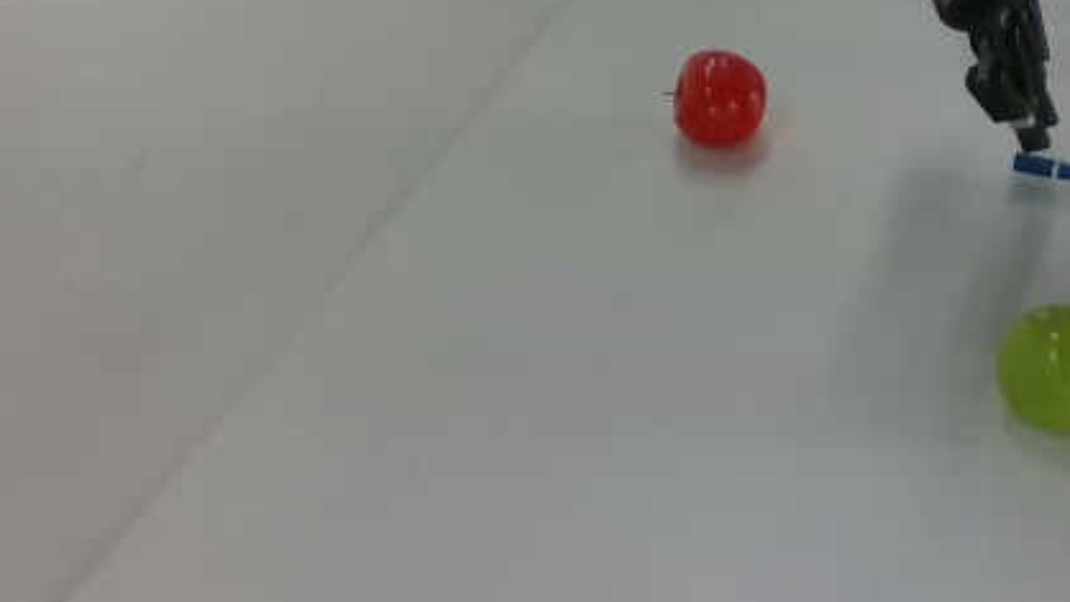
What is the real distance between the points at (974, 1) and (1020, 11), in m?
0.06
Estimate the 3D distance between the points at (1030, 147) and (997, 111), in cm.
4.9
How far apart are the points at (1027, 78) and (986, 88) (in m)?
0.05
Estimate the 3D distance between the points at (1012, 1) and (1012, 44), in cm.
4.0
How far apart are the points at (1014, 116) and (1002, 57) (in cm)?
4.6
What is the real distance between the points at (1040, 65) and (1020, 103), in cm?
6.6
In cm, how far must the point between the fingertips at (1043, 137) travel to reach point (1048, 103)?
2.6
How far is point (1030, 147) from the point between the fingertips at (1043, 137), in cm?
3.0
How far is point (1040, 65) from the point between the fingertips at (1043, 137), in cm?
5.6
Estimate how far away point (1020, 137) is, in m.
1.17
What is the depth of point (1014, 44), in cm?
113.4
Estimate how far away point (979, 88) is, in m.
1.11
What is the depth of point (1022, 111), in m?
1.13
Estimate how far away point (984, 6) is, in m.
1.11
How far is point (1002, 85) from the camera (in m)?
1.11
